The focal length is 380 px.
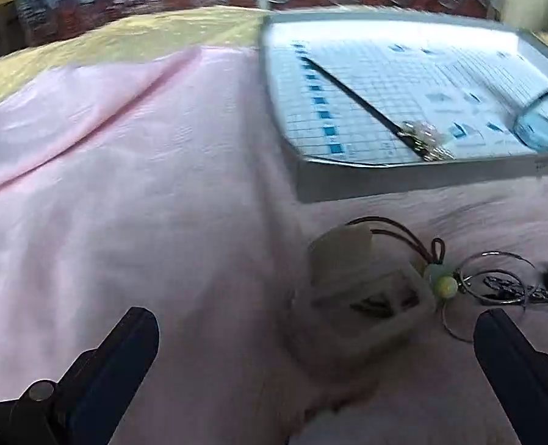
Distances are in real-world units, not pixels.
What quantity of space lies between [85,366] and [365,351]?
10.2cm

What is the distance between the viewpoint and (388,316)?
0.145 meters

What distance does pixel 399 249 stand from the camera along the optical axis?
199 mm

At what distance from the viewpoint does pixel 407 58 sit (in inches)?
13.68

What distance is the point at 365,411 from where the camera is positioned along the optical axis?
0.121 meters

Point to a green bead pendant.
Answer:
(439,280)

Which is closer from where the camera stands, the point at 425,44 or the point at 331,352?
the point at 331,352

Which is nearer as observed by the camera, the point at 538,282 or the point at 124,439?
the point at 124,439

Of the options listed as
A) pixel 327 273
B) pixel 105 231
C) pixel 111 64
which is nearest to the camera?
pixel 327 273

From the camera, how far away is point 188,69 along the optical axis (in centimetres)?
30.7

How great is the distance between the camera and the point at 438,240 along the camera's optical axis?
0.198 metres

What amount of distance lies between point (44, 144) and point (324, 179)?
0.196m

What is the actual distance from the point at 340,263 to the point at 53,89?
28.1 centimetres

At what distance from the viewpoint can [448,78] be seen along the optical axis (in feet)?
1.055

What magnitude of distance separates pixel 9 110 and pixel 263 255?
0.912 ft

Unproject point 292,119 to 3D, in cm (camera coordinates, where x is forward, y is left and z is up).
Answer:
(28.2, -1.3, 8.0)

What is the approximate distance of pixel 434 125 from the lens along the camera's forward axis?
27.3 centimetres

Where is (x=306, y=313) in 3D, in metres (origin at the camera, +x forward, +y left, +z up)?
(0.148, -0.013, -0.037)

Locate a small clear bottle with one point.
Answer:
(360, 299)
